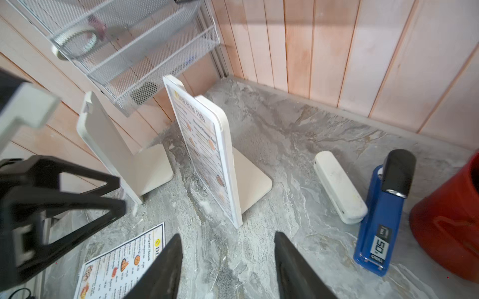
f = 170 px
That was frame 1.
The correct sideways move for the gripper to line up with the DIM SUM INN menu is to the left.
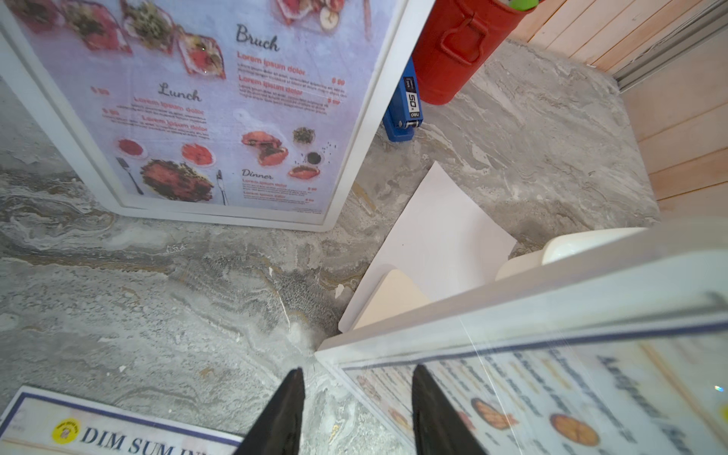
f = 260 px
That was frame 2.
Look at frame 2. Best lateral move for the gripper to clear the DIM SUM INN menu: right.
